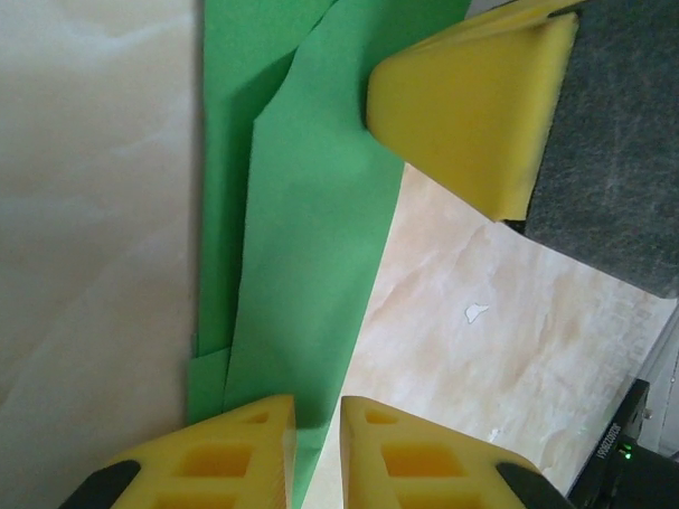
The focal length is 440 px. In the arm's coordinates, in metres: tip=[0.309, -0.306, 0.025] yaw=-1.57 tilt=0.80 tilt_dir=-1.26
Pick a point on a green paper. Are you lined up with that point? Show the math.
Green paper: pixel (257, 24)
Where the gripper would land if it went straight down: (295, 403)
Gap right in the image ≈ -0.009 m
Gap up in the image ≈ 0.076 m
Image right, in the arm's axes = (cos(yaw), sin(yaw)) = (cos(-1.57), sin(-1.57)) = (0.001, -1.000)
Image up, in the arm's axes = (-sin(yaw), cos(yaw)) = (1.000, 0.001)
Move = gap right × image right + gap up × image up = -0.009 × (0.001, -1.000) + 0.076 × (1.000, 0.001) = (0.076, 0.009) m
Goal = tip + move = (0.309, -0.306) + (0.076, 0.009) = (0.385, -0.297) m
Distance to move = √(0.076² + 0.009²) = 0.077 m
Lined up (within 0.02 m)? 0.077 ≥ 0.02, so no
